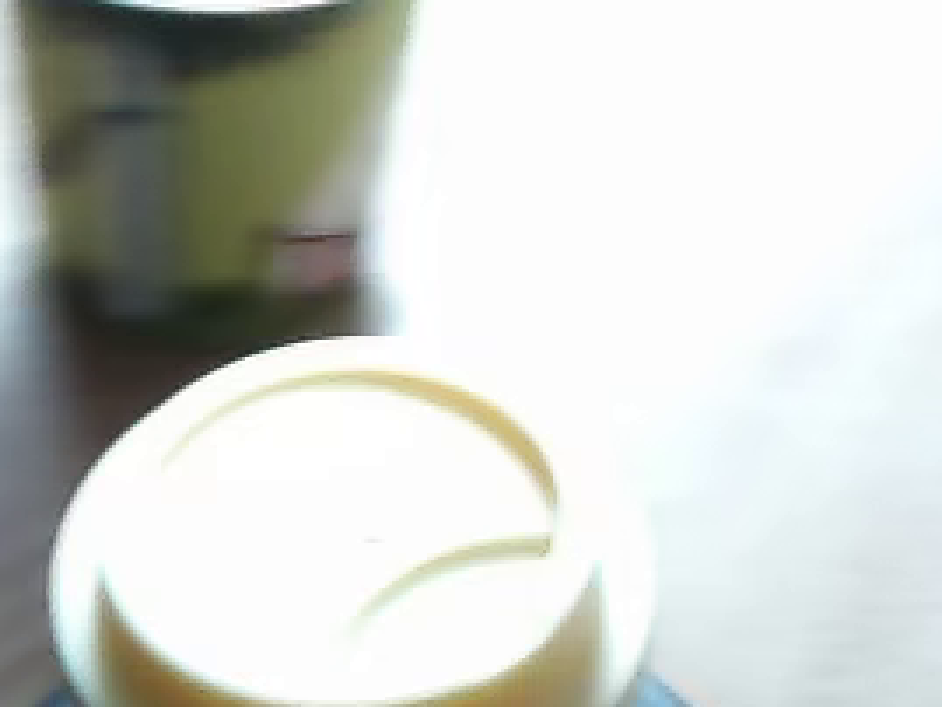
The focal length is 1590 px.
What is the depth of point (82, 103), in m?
0.249
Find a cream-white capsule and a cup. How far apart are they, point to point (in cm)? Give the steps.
Cream-white capsule: pixel (355, 635), depth ≈ 8.8 cm
Cup: pixel (211, 36), depth ≈ 23.9 cm
Difference across the image ≈ 5.8 cm
Depth difference = 23.9 - 8.8 = 15.1 cm
Total distance = √(difference across the image² + depth difference²) = √(5.8² + 15.1²) = 16.2 cm
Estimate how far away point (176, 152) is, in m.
0.255
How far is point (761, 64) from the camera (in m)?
0.368
